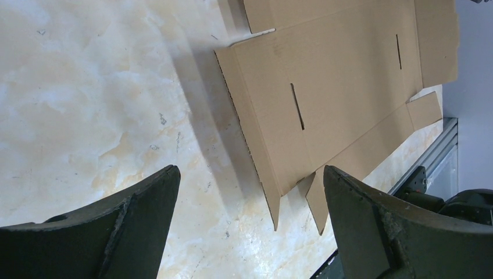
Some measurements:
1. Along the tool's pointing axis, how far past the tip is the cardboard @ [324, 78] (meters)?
0.193
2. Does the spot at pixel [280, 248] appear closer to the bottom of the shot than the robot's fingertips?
yes
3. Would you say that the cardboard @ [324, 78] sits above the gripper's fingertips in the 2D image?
yes
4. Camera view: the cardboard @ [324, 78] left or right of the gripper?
right
